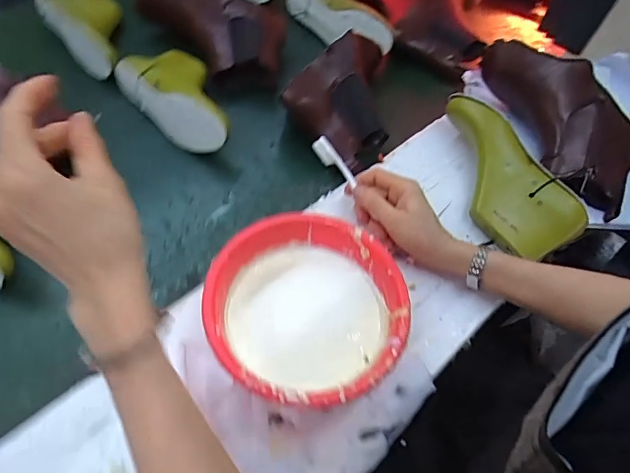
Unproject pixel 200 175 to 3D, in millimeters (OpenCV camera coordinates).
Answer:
(-160, -85, 614)

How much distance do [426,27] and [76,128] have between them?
2.364 ft

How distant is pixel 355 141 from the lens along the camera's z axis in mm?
615

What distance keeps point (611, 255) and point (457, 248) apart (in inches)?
15.41

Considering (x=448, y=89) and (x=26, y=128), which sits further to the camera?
(x=448, y=89)

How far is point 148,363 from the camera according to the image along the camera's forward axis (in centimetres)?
27.5

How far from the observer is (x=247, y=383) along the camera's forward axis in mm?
373

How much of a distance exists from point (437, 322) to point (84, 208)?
379 millimetres

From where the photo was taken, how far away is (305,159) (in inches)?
25.54

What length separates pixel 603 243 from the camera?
2.344 ft

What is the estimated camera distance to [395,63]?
781 mm

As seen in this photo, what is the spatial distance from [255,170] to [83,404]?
1.172 ft

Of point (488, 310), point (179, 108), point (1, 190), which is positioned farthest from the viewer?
point (179, 108)

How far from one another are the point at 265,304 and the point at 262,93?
1.376 ft

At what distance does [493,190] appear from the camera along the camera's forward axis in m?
0.552

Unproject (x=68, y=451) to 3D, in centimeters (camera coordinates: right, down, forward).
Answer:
(-22.1, 19.3, 39.4)

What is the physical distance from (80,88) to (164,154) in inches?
8.46

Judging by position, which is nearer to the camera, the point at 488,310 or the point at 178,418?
the point at 178,418

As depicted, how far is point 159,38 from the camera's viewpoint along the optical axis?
828 mm

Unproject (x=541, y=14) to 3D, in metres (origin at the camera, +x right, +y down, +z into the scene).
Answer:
(0.473, -0.463, 0.920)

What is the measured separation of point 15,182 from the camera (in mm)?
250

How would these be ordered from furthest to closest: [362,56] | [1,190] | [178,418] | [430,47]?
[430,47] > [362,56] > [178,418] > [1,190]

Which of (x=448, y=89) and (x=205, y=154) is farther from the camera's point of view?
(x=448, y=89)
